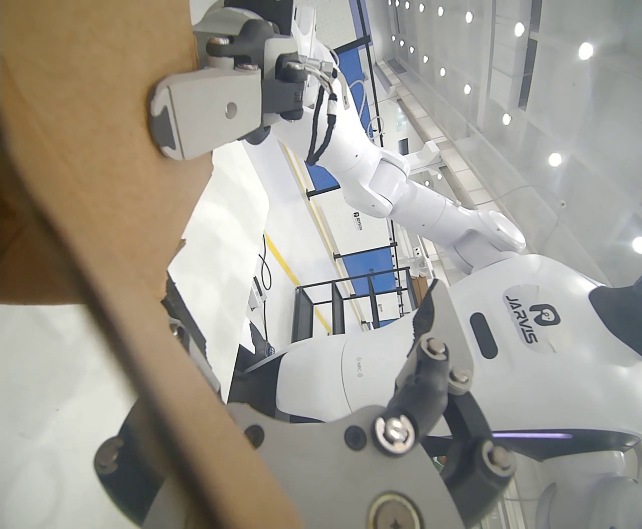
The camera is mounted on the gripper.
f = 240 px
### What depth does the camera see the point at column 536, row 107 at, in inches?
124.4 in.

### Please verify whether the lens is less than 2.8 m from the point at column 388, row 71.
No.

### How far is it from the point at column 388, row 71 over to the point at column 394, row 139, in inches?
67.3 in.

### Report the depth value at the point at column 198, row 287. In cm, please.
37.1 cm.

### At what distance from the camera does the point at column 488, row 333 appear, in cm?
33.1 cm.

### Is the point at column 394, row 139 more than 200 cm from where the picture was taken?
Yes.

